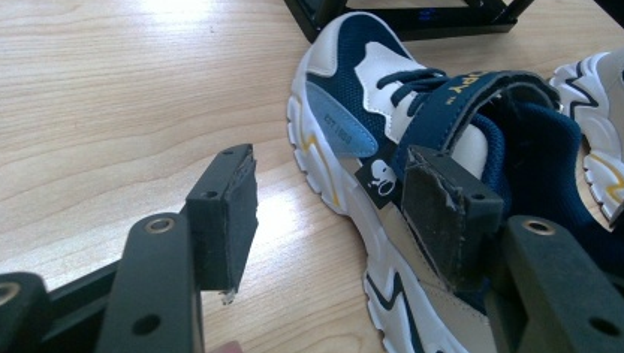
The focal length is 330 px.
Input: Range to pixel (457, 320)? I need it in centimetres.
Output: Somewhere near 10.8 centimetres.
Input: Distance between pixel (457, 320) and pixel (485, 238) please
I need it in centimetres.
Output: Best guess: 5.0 centimetres.
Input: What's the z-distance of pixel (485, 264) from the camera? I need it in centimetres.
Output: Looks like 7.5 centimetres.
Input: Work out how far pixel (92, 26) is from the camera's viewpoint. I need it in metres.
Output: It's 0.187 metres away.
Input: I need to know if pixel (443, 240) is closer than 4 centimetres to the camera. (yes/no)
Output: no
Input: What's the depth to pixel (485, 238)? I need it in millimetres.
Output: Roughly 73 millimetres.
